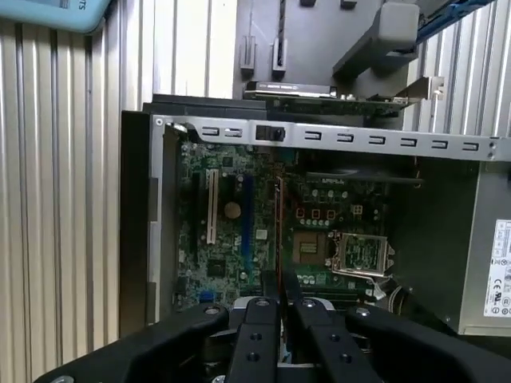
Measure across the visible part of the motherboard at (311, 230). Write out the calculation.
True size ≈ 24.7 cm
Opposite edges: (180, 225), (384, 233)
Size in the image = √((384 − 180)² + (233 − 225)²) = 204 px
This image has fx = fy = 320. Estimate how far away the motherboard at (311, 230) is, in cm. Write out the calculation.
Depth = focal length × true size / size in the image = 320 × 24.7 / 204 = 38.7 cm
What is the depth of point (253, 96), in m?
0.30
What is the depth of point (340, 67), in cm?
34.1
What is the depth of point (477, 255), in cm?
24.1
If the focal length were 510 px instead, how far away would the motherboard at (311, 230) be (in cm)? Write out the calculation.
Depth = focal length × true size / size in the image = 510 × 24.7 / 204 = 61.8 cm
